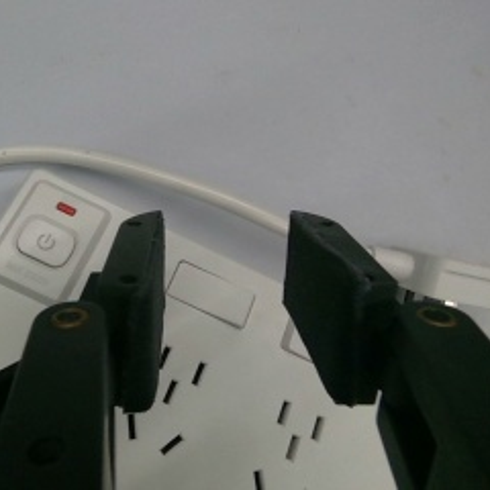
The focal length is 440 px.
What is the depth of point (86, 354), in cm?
6.4
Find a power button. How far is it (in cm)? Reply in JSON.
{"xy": [47, 241], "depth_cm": 14.8}
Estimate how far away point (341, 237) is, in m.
0.09
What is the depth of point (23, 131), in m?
0.19
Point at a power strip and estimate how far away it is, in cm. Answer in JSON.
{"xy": [246, 427], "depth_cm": 14.4}
